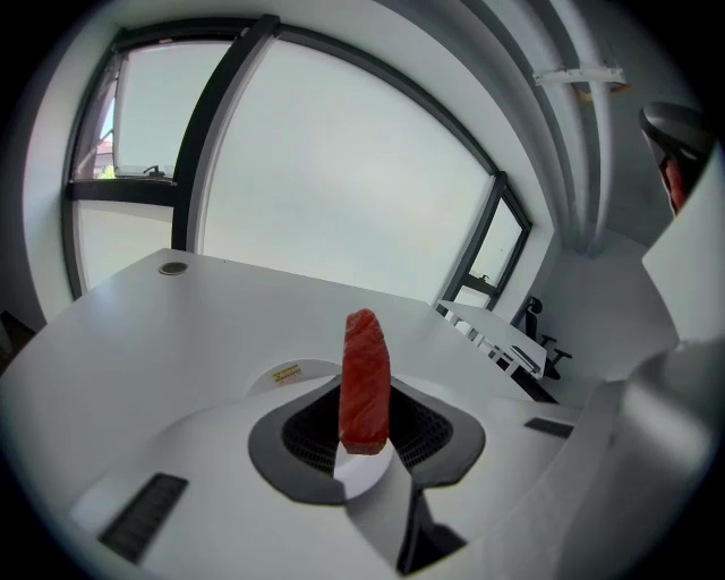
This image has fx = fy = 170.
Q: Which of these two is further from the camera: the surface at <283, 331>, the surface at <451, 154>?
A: My answer is the surface at <451, 154>.
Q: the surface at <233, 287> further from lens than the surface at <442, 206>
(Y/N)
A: N
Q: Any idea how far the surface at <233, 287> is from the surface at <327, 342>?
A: My estimate is 22.5 centimeters.
